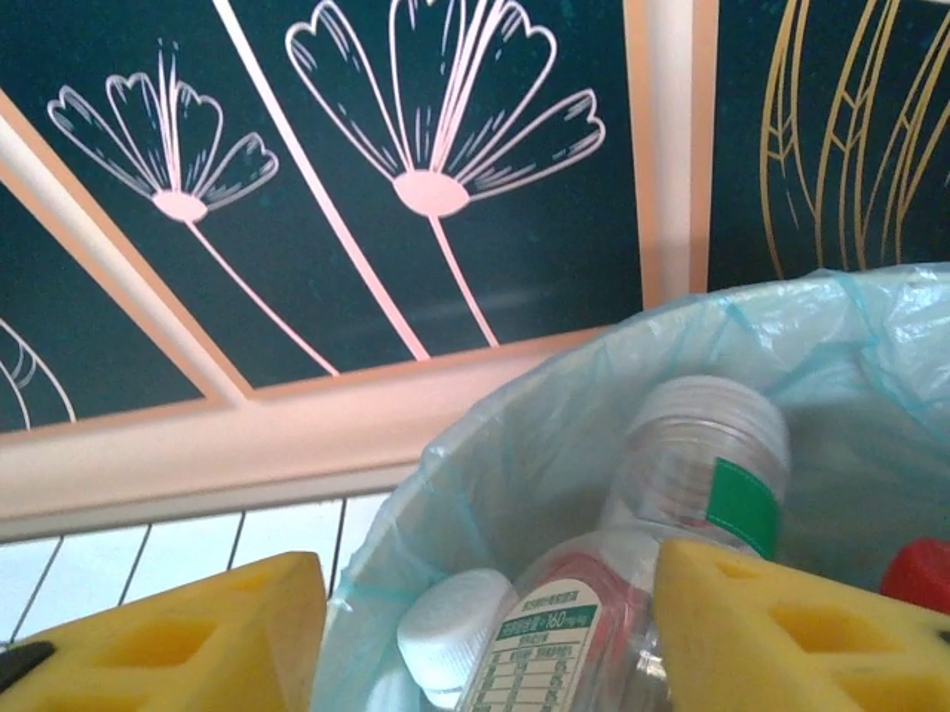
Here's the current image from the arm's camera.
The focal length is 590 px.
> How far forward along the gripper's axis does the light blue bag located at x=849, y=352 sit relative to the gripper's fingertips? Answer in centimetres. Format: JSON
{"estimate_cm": 8}
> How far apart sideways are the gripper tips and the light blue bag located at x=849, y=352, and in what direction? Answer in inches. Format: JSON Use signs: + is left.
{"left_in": -4}
